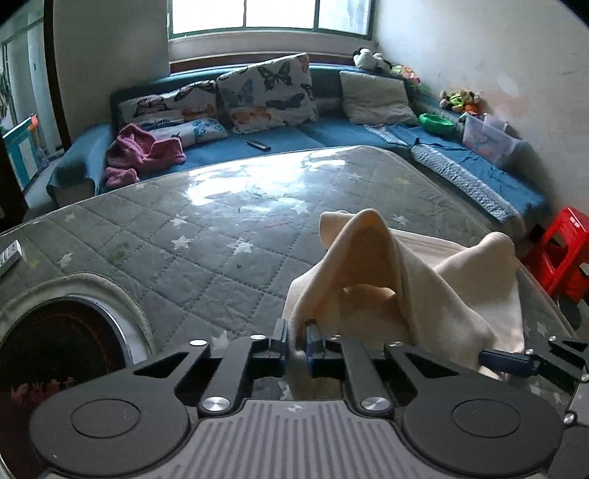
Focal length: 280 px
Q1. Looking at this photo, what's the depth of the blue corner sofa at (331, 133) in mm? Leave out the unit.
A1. 1482

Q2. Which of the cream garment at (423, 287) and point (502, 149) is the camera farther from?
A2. point (502, 149)

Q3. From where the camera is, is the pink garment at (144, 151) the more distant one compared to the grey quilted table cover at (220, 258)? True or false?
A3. true

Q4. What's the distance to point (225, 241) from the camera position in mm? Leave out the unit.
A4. 310

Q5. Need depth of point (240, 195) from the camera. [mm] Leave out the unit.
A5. 378

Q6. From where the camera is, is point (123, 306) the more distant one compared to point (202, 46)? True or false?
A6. false

